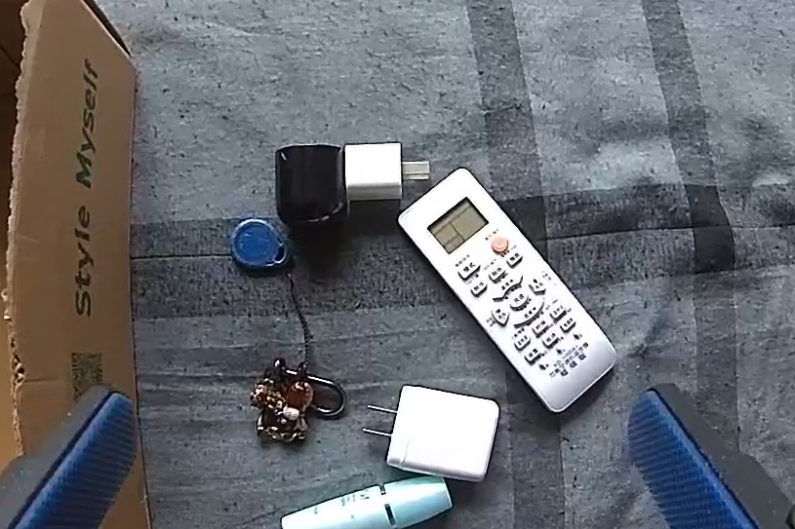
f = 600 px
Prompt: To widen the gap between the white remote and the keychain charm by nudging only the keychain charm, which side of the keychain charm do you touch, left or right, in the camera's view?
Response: right

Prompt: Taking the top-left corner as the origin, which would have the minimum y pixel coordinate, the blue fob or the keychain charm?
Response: the blue fob

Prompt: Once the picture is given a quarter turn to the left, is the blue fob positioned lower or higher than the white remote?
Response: lower

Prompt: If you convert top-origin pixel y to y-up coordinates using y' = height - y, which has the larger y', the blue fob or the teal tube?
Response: the blue fob

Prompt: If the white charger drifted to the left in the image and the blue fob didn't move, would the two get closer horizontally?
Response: yes

